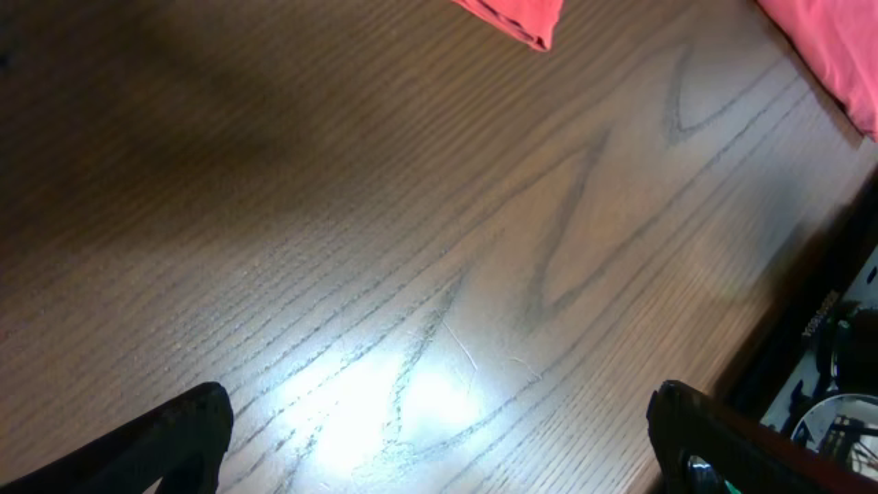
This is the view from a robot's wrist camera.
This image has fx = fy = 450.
Q1. The coral fabric at <830, 26>: still ahead of the fingertips after they advance 100 mm in the direction they face?
[A] Yes
[B] No
A1. [A]

Q2. How far is the coral fabric at <830, 26> laterally from where the fingertips are?
[A] 266 mm to the right
[B] 266 mm to the left
A2. [A]

Q3. Measure how far the coral fabric at <830, 26> sits above or below the gripper's centerline in the wrist view.
[A] 75 mm up
[B] 75 mm down
A3. [A]

